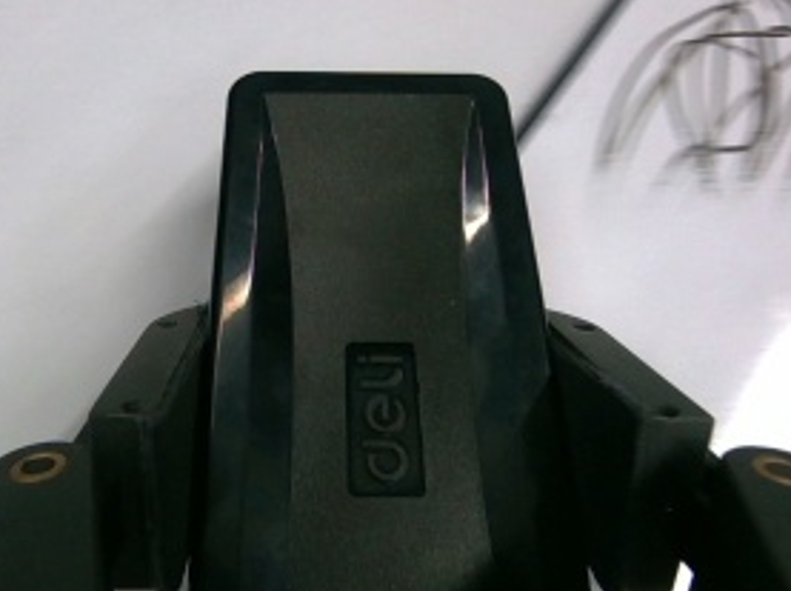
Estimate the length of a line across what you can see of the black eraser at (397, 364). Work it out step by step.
Real span: about 4.3 cm
Opposite edges: (212, 364), (549, 364)
Span in pixels = 549 - 212 = 337 px
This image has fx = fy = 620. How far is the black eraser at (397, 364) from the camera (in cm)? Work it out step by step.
Distance from the camera = focal length * real span / span in pixels = 620 * 4.3 / 337 = 7.9 cm
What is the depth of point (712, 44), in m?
0.154
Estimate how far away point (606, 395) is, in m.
0.069
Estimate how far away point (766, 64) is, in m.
0.151
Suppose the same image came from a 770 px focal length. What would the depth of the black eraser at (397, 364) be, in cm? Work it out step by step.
Distance from the camera = focal length * real span / span in pixels = 770 * 4.3 / 337 = 9.8 cm
